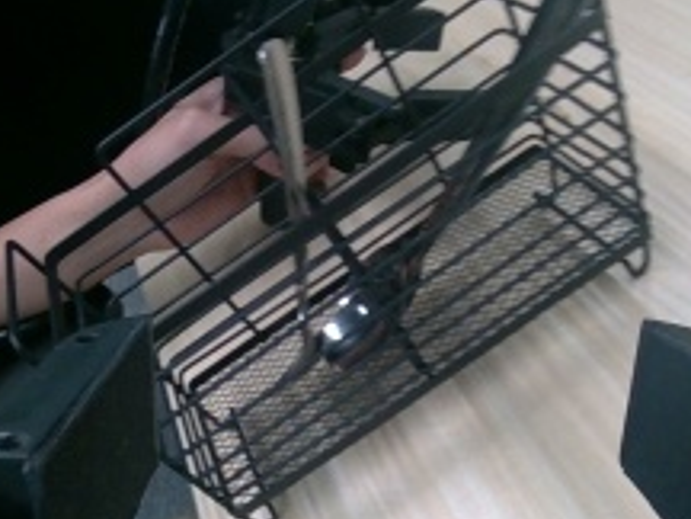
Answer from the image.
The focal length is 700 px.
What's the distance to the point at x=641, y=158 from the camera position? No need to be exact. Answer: 34 cm
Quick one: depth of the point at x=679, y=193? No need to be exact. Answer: 32 cm
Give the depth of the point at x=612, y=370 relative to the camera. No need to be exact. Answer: 28 cm
